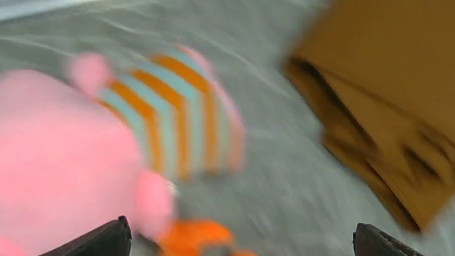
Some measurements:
### To widen the gap between the striped belly and the pink toy, which way in the picture should the striped belly be slid, left or right?
right

### If the striped belly is dragged toward the pink toy, which side of the striped belly leads, left or right?
left

### Suppose the image is a map with north at the bottom. Is the pink toy north of the striped belly?
yes

### If the brown cloth seen at (410, 69) were pushed directly away from the centre of the photo, which way would it move in the image, right or left?
right

### After mirroring the image left-to-right, which would appear higher, the pink toy or the striped belly?
the striped belly

